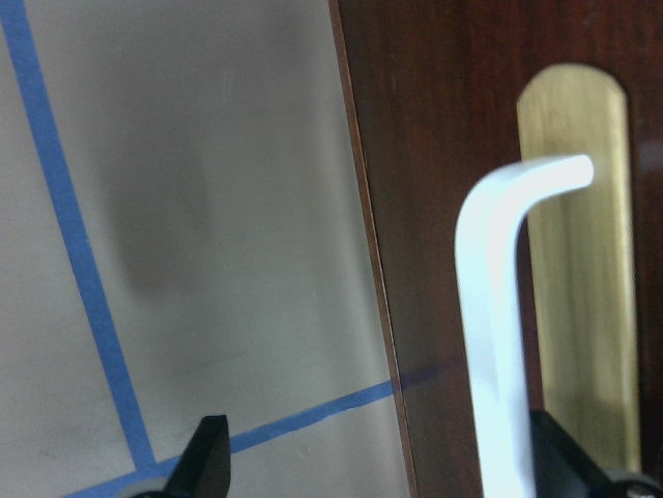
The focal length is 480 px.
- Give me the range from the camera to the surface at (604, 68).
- 10.4cm
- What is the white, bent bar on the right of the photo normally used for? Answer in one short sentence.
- It is a handle, used for gripping and pulling something open or closed.
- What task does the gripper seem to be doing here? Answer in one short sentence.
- It seems to be reaching for a handle to open or close a door or something similar.
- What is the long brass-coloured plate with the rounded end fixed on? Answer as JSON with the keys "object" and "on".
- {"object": "brass-coloured plate", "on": "dark brown wooden surface"}
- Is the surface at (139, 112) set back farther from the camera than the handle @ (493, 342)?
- yes
